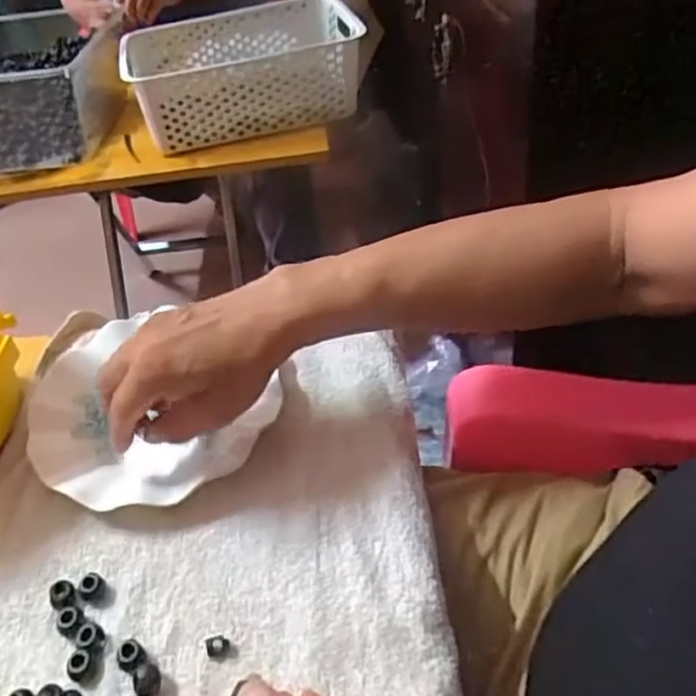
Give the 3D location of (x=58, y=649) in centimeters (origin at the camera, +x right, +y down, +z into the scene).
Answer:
(-16.6, 17.0, 39.1)

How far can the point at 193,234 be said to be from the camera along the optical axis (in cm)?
140.3

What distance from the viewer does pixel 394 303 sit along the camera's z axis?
0.445m

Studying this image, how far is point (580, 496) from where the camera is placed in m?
0.479

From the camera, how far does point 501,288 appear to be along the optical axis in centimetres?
44.9

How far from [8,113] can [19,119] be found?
27 mm

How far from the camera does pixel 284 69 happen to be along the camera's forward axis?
777mm

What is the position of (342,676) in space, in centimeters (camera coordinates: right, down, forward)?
(-0.5, 16.6, 37.4)

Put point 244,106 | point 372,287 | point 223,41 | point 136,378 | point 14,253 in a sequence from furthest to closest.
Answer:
point 14,253 > point 223,41 > point 244,106 > point 372,287 > point 136,378

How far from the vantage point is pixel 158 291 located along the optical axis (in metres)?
1.461

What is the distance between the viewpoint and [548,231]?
433 mm

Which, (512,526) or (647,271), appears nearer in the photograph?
(647,271)

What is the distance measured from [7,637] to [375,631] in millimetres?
212

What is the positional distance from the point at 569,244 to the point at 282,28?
0.683 m

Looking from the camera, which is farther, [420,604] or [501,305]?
[501,305]

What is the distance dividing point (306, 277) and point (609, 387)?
242 mm

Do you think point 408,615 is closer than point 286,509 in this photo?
Yes

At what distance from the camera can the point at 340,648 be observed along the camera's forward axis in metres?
0.384

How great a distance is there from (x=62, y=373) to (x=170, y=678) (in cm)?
24.3

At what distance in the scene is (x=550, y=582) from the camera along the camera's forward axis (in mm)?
459

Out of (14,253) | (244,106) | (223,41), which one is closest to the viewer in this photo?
(244,106)

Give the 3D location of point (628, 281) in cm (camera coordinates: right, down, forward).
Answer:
(17.2, -4.4, 43.6)

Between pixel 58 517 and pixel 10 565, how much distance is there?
40 mm
